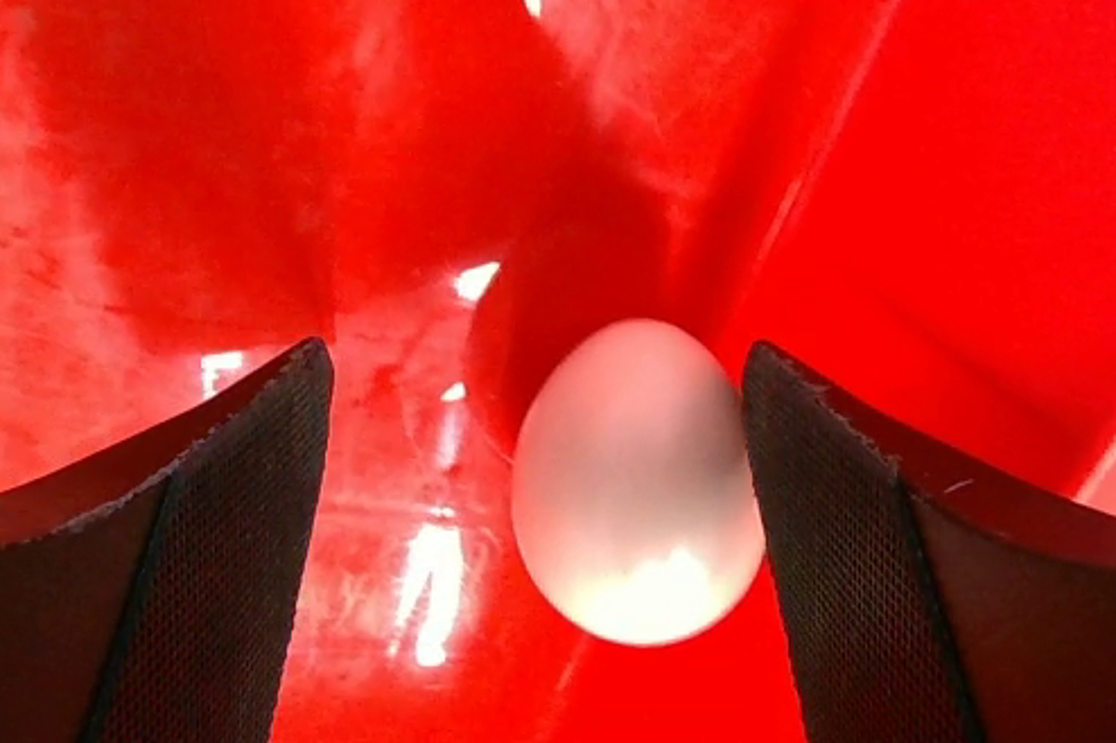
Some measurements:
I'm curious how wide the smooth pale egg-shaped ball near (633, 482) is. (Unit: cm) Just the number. 4.2
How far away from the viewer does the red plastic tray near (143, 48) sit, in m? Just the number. 0.129
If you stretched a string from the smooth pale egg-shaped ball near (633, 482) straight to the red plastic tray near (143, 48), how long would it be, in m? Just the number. 0.100
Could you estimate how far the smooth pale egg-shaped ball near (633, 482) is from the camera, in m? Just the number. 0.143
